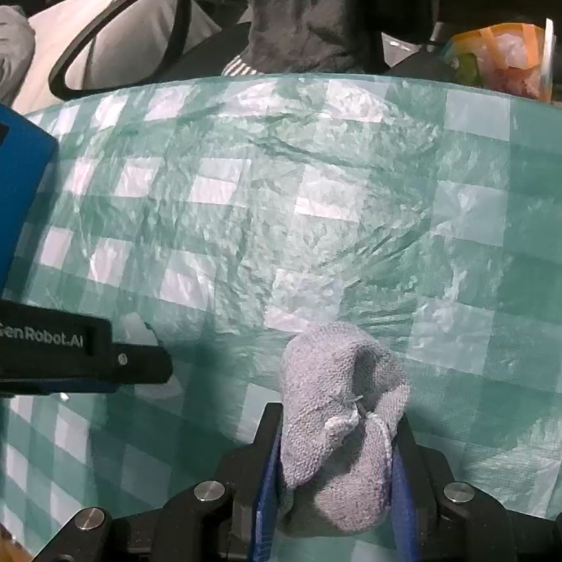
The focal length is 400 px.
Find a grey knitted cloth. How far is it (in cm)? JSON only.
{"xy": [344, 384], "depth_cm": 10.4}
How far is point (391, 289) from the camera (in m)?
0.182
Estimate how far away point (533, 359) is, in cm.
16.1
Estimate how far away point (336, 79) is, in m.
0.209
